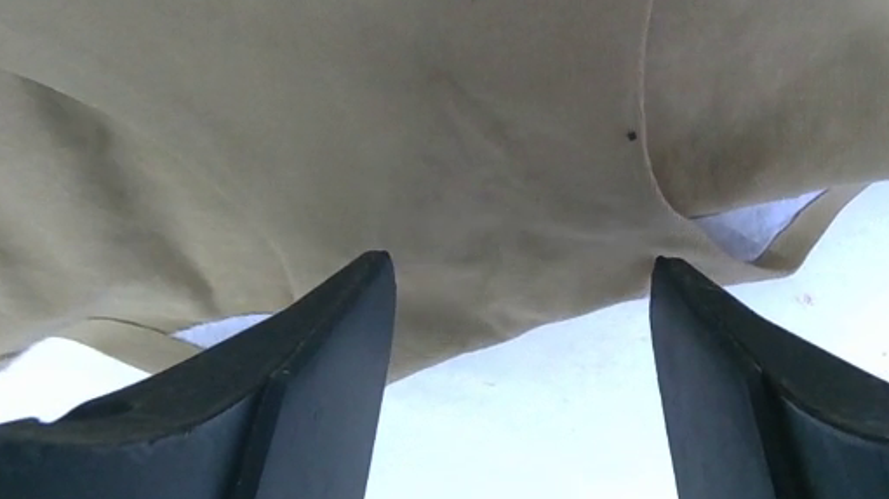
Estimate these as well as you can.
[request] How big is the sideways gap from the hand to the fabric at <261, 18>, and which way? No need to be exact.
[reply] 4 cm left
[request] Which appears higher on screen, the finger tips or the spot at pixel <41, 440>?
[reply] the finger tips
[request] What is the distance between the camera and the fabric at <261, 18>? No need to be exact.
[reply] 13 cm
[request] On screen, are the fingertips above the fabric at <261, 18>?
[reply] no
